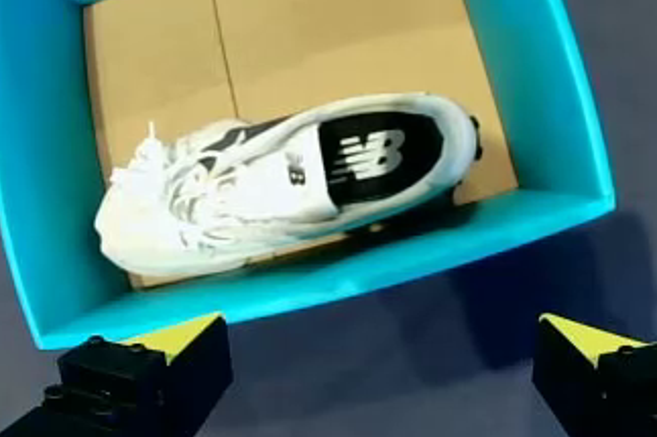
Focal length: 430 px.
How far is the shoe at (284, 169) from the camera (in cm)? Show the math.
Physical span ≈ 7.2 cm
Opposite edges: (277, 120), (296, 242)
Span in pixels = √((296 - 277)² + (242 - 120)²) = 123 px
Depth = focal length · physical span / span in pixels = 430 · 7.2 / 123 = 25.2 cm
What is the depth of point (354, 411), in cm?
34.3
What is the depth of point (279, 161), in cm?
24.0
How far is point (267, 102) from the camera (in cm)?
34.0
